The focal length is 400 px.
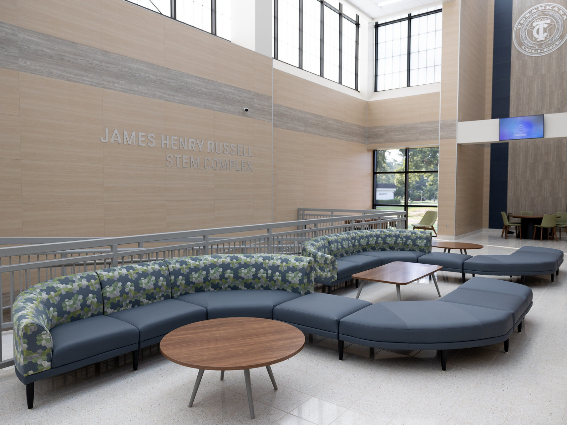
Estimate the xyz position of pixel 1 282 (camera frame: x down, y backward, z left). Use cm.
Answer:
(62, -359, 250)

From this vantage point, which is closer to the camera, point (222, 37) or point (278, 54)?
point (222, 37)

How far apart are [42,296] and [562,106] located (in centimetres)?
1567

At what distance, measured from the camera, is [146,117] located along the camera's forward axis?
7926mm

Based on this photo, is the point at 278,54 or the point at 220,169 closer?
the point at 220,169

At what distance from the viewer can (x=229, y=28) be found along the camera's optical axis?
10.5m

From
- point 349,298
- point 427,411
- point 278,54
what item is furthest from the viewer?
point 278,54

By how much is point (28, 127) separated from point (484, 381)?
271 inches

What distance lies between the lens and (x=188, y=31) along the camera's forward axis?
8.69 metres

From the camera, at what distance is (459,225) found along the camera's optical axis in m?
13.2

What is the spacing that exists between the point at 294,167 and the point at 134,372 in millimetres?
8932

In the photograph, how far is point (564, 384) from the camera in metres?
3.39

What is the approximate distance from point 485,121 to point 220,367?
12.3 meters

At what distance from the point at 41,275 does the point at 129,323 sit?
3579mm

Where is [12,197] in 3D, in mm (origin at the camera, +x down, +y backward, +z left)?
(-224, -6092, 4063)

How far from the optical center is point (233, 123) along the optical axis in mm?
9779

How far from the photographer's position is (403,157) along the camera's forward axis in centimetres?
1542

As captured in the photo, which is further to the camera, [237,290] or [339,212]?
[339,212]

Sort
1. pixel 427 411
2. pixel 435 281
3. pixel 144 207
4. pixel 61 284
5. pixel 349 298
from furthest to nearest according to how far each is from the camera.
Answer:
1. pixel 144 207
2. pixel 435 281
3. pixel 349 298
4. pixel 61 284
5. pixel 427 411

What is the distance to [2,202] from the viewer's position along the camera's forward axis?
5.99 meters

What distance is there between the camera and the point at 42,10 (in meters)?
6.34

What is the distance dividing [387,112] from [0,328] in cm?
1402

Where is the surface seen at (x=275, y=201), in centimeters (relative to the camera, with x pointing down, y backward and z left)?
(-32, -1124, 22)
